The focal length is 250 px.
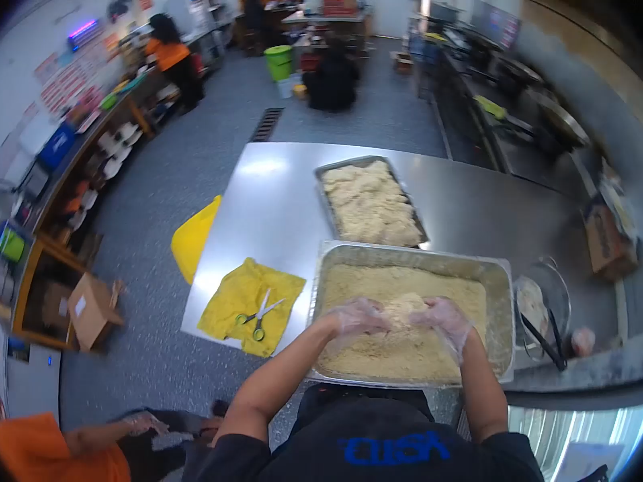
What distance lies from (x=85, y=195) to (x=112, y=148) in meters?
0.63

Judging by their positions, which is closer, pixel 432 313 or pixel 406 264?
pixel 432 313

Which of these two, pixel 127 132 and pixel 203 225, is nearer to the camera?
pixel 203 225

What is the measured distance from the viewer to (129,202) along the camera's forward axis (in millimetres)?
1868

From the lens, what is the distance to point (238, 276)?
2.335ft

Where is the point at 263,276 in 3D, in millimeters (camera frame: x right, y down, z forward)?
(-169, 104, 697)

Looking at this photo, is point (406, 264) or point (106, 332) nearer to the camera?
point (406, 264)

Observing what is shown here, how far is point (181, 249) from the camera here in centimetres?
113.5

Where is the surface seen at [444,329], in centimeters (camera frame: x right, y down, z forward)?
(22.7, 16.1, 39.3)

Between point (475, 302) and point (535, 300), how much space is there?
250 mm

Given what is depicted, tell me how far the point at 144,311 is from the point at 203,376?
714mm

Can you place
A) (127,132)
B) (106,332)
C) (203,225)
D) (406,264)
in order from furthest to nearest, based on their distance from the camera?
(127,132), (106,332), (203,225), (406,264)

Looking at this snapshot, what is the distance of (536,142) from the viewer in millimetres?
1007

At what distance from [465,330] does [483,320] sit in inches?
12.28

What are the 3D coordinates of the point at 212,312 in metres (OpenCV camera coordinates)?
(-0.327, 0.214, 0.671)

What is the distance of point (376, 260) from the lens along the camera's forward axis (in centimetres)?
61.5

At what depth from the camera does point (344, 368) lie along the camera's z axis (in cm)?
54.1

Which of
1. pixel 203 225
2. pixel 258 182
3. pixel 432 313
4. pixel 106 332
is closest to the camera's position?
pixel 432 313

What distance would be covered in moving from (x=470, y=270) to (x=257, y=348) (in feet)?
2.04

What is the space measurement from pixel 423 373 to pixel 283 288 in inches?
17.46

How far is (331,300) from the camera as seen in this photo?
2.059 feet

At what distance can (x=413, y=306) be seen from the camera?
452 millimetres

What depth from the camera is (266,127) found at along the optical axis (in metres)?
2.27
